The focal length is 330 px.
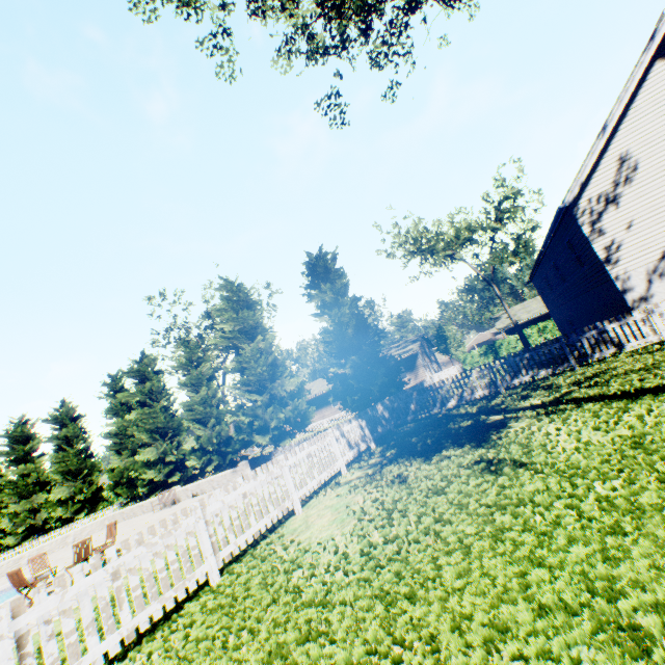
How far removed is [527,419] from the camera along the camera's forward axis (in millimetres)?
8039

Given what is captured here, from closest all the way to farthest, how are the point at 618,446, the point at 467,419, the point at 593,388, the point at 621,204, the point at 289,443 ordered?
the point at 618,446 → the point at 593,388 → the point at 467,419 → the point at 621,204 → the point at 289,443

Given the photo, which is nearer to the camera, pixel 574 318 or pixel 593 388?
pixel 593 388

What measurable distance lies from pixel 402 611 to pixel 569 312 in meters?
24.7

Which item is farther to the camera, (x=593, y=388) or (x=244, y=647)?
(x=593, y=388)

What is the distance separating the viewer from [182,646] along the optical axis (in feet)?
13.8

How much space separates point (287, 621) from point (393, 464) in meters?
5.49

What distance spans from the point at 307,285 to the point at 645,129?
56.5 ft

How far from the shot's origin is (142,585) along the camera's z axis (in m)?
7.35

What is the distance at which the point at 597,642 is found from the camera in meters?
2.18

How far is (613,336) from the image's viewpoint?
1168cm

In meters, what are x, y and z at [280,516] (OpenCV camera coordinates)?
(-1.20, 4.22, 7.61)

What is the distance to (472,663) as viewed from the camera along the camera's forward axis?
2389 mm

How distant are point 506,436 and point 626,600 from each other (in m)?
5.50

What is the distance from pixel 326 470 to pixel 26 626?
6.88 meters

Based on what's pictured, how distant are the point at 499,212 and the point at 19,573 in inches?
1609

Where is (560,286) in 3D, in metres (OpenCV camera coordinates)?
(14.48, -2.94, 21.11)

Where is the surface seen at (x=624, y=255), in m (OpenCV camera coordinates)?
(11.02, -2.92, 12.52)

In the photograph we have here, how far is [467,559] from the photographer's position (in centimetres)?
357

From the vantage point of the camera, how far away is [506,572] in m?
3.16

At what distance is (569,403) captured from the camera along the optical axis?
26.0ft

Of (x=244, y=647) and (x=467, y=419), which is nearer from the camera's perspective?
(x=244, y=647)

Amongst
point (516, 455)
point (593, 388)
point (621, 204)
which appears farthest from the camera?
point (621, 204)
